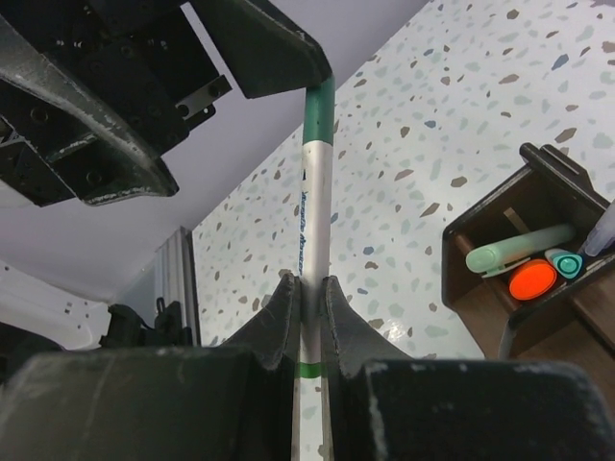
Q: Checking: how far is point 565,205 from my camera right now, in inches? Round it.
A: about 10 inches
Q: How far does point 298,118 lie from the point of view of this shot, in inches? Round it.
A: about 29 inches
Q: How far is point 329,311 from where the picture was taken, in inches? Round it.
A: about 4 inches
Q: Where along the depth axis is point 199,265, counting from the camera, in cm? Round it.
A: about 73 centimeters
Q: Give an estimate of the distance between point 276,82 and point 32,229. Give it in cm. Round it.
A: about 80 centimeters
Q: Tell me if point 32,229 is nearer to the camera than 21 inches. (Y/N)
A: N
